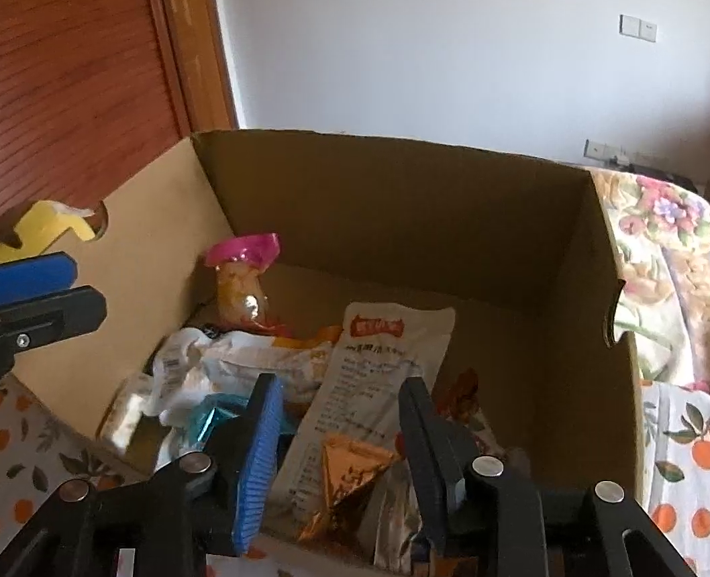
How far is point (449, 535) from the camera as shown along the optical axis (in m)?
0.064

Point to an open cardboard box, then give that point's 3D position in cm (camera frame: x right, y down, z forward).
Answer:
(398, 198), at (3.0, -6.1, 27.7)

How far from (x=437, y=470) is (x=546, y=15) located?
5.892 feet

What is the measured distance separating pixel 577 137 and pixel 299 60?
52.60 inches

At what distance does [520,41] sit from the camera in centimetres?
137.7

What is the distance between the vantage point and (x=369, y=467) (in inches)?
7.14

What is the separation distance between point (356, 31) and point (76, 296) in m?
1.844

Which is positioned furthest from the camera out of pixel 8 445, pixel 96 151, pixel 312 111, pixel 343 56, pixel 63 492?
pixel 312 111

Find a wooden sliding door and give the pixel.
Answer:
[15,37]

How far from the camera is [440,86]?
163.6cm

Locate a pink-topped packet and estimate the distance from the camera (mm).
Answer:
(243, 278), 289 mm

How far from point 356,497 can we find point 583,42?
1804mm

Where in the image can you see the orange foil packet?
[351,469]

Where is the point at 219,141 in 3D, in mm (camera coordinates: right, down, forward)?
(-106, -115, 297)

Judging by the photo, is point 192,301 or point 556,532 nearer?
point 556,532

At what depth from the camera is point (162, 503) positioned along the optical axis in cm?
6.3

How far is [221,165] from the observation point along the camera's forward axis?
31.2cm

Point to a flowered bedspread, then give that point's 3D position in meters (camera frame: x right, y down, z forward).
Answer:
[680,265], at (0.707, -0.045, 0.692)

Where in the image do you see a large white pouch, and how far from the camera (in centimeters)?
(378,372), 23.8 centimeters

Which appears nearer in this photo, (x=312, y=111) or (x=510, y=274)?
(x=510, y=274)

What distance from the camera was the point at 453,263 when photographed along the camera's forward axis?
29.4 cm

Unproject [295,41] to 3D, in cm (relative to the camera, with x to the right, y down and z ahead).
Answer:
(-27.2, -116.7, 168.8)

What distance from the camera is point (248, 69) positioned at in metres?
1.864
